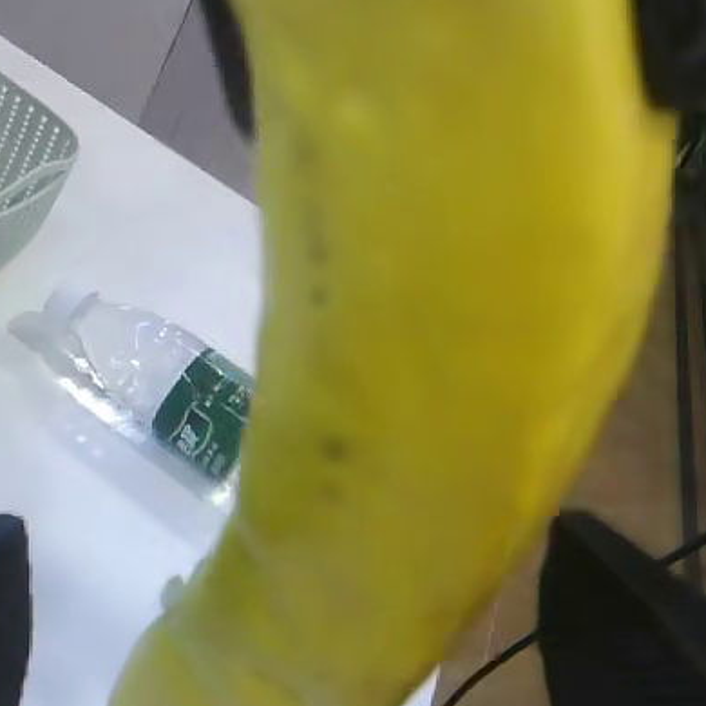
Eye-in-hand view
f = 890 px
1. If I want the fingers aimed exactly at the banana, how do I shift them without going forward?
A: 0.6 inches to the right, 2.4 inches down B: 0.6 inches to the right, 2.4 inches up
B
